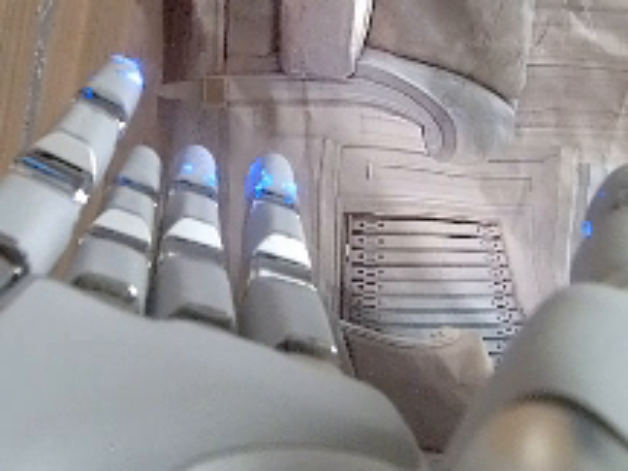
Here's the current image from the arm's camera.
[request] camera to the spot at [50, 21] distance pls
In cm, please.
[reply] 36.8 centimeters.
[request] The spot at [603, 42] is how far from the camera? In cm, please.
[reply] 62.2 centimeters.
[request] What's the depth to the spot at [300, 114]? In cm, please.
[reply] 58.4 centimeters.
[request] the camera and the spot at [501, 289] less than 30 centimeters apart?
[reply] Nope.
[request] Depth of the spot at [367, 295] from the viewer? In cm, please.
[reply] 61.1 centimeters.
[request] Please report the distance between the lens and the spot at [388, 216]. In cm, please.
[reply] 60.4 centimeters.
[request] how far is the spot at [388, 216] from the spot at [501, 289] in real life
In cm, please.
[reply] 13.7 centimeters.
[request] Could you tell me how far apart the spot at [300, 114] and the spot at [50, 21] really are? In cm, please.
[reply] 26.0 centimeters.
